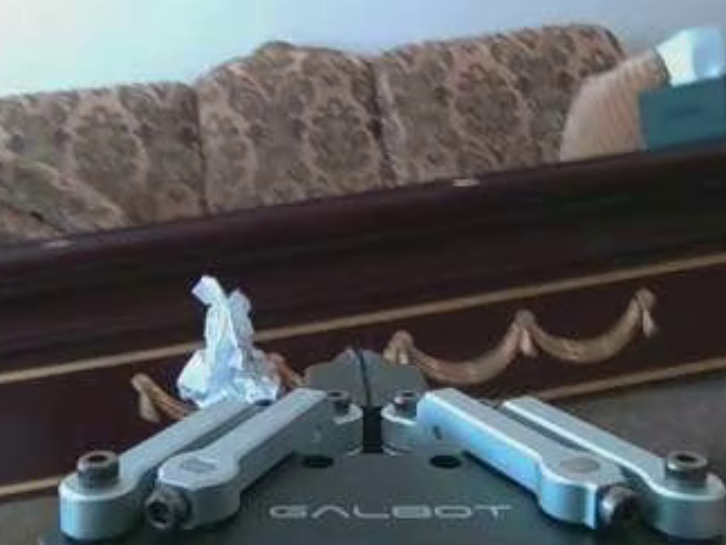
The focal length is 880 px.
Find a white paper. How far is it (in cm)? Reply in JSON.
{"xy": [693, 57], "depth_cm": 119.5}
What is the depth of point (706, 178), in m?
0.763
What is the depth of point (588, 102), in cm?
242.0
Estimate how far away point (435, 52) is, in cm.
262.7
